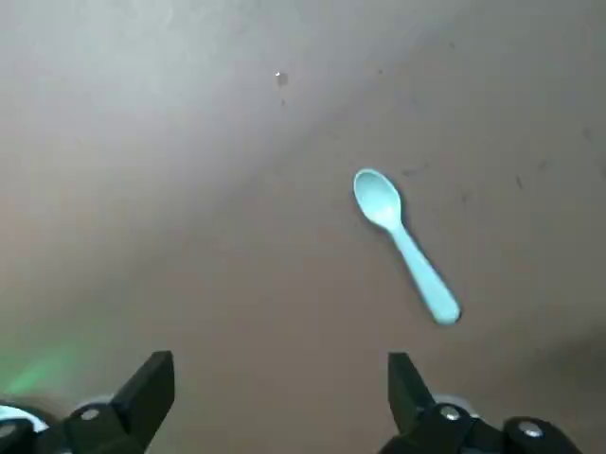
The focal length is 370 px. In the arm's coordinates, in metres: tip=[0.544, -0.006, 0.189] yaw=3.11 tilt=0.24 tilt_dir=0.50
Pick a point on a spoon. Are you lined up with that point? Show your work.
Spoon: at (377, 196)
Going straight down, the gripper lands at: (338, 241)
Gap right in the image: about 0.034 m
Gap up in the image: about 0.042 m
Image right, in the arm's axes = (cos(yaw), sin(yaw)) = (cos(3.11), sin(3.11)) = (-1.000, 0.032)
Image up, in the arm's axes = (-sin(yaw), cos(yaw)) = (-0.032, -1.000)
Move = gap right * image right + gap up * image up = 0.034 * (-1.000, 0.032) + 0.042 * (-0.032, -1.000) = (-0.035, -0.041) m
Goal = tip + move = (0.544, -0.006) + (-0.035, -0.041) = (0.509, -0.047) m
Length of the move = sqrt((-0.035)^2 + (-0.041)^2) = 0.054 m
Lined up (within 0.02 m)? 0.054 >= 0.02, so no
